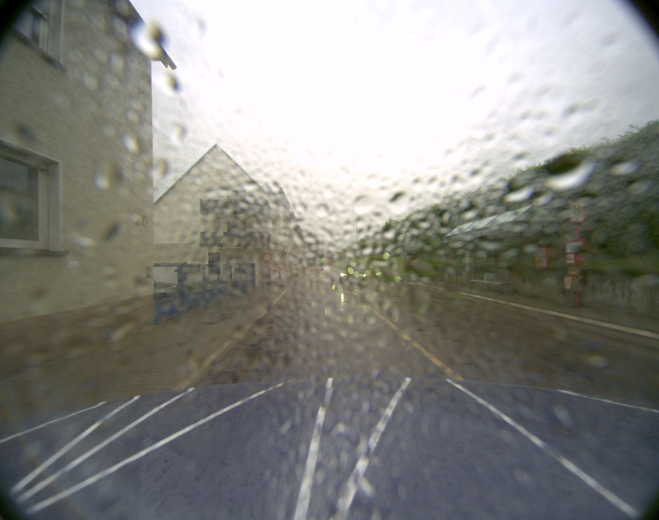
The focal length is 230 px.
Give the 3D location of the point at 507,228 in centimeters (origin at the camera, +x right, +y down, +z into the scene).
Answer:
(567, -108, 742)

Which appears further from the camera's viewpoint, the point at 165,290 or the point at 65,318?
the point at 165,290

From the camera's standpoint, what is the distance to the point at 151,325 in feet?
18.5

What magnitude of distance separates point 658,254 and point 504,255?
5444 millimetres

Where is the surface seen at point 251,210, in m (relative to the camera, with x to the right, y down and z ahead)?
(-6.87, -4.51, 19.92)

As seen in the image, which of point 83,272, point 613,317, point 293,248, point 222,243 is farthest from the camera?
point 293,248

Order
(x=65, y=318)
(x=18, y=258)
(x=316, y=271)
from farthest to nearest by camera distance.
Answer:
1. (x=316, y=271)
2. (x=65, y=318)
3. (x=18, y=258)

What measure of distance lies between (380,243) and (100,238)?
103 feet

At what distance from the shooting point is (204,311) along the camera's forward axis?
26.7 feet

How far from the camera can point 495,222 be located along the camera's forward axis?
8635mm

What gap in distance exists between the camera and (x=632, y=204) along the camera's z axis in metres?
7.08

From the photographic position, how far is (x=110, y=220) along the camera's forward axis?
445 cm

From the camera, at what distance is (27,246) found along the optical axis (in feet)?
10.9

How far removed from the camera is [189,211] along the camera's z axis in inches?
839

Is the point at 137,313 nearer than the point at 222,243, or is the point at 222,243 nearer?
the point at 137,313

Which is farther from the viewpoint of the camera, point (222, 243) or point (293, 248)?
point (293, 248)

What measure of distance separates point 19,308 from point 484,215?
16335mm

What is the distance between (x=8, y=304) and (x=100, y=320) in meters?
1.32

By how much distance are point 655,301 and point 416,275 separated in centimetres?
1167

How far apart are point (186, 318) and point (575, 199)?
13938 mm

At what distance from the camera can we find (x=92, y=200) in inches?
161

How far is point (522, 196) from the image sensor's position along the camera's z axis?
419 inches

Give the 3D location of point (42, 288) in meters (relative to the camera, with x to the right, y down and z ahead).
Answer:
(-4.14, 0.37, 3.32)
